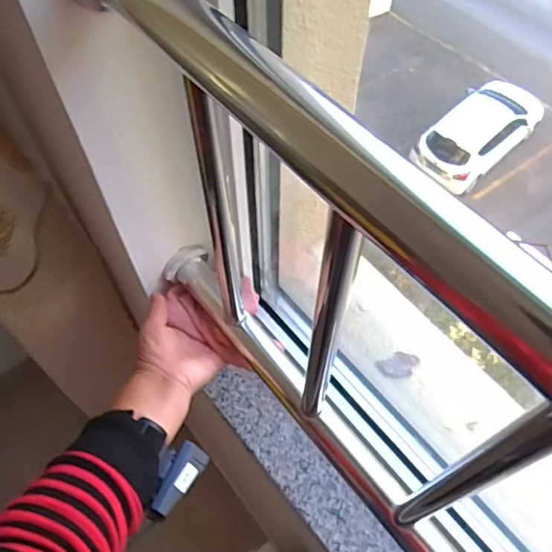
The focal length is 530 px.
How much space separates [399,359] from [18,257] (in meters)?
0.522

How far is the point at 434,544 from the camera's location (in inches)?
19.16

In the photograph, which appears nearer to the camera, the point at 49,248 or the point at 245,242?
the point at 245,242

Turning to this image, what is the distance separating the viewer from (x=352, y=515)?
24.62 inches

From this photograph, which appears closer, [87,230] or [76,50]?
[76,50]

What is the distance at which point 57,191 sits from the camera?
709 millimetres

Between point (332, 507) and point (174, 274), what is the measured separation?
334mm

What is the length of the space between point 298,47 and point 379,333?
416 mm

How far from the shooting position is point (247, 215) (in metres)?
0.556

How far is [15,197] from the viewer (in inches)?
25.25

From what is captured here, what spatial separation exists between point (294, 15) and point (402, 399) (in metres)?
0.479

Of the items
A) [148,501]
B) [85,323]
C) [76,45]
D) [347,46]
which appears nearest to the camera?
[76,45]

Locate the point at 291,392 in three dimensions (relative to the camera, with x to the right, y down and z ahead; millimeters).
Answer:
(16, 123, 562)

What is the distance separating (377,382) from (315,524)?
19.3cm

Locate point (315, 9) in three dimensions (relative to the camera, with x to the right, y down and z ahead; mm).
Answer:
(36, -238, 474)

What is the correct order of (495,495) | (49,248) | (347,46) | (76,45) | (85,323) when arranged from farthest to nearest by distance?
(85,323), (49,248), (495,495), (347,46), (76,45)

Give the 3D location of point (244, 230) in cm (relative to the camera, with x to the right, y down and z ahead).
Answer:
(-3.4, -4.9, 57.3)

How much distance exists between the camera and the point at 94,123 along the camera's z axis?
41.6 cm

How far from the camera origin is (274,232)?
64.7 centimetres

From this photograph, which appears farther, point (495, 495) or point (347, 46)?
point (495, 495)

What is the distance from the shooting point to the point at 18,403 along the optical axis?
1.350m

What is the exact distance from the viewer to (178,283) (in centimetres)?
63.7

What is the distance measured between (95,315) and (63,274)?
0.124 m
